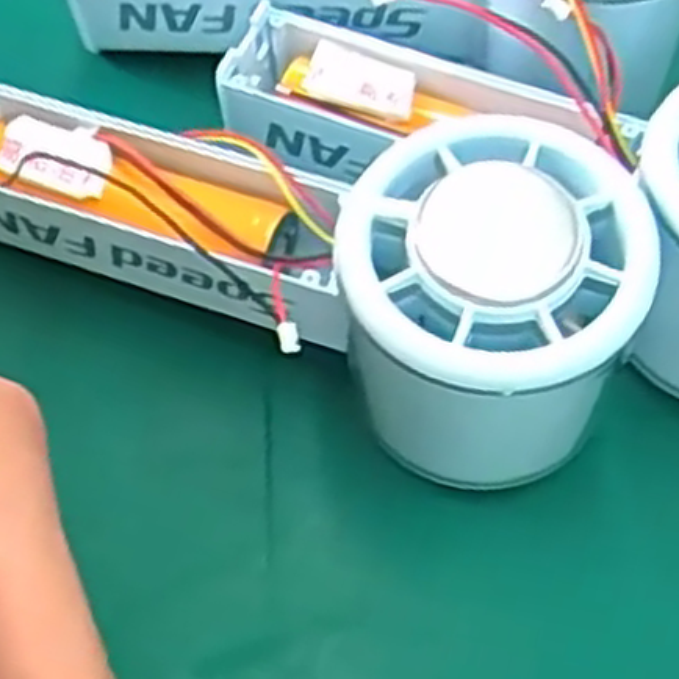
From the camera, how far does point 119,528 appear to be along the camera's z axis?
0.762 feet

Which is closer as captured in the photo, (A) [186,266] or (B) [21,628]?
(B) [21,628]

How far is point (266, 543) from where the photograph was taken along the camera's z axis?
0.758ft

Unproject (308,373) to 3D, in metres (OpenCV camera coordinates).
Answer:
(-0.007, 0.008, 0.245)

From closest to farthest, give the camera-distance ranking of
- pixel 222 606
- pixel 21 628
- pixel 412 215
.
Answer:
pixel 21 628
pixel 412 215
pixel 222 606

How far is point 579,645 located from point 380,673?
0.04 metres

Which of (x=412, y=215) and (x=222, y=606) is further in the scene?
(x=222, y=606)

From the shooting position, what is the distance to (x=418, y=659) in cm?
22.3

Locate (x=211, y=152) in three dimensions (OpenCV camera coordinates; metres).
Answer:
(-0.027, -0.039, 0.233)

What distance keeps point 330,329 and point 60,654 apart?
3.54 inches

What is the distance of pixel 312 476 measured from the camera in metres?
0.24

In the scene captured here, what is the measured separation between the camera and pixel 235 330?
248 mm

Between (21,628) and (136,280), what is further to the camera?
(136,280)

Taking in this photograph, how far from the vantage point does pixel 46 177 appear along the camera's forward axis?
23.2 cm

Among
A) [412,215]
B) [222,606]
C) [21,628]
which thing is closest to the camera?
[21,628]

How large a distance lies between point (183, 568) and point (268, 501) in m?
0.02

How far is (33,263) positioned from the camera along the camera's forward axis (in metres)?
0.25

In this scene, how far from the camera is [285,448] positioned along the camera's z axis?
23.9cm

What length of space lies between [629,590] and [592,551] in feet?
0.04

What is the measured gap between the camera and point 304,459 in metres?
0.24

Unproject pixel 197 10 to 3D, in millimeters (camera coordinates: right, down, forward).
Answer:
(-34, -79, 266)

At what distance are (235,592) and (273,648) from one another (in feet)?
0.04
